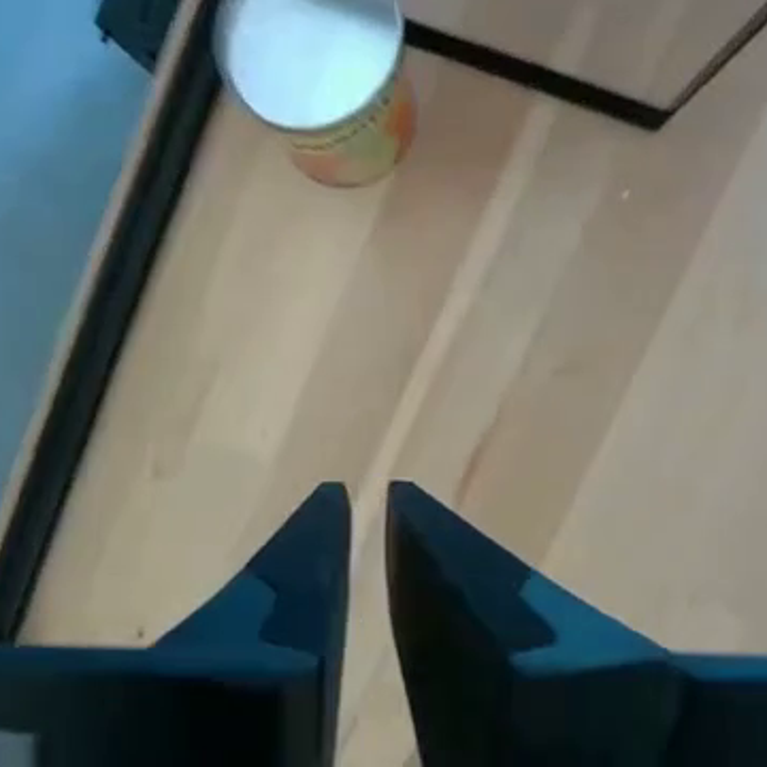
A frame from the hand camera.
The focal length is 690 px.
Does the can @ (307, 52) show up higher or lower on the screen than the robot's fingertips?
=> higher
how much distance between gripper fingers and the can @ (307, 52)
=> 8 inches
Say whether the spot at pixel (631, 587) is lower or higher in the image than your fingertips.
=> lower
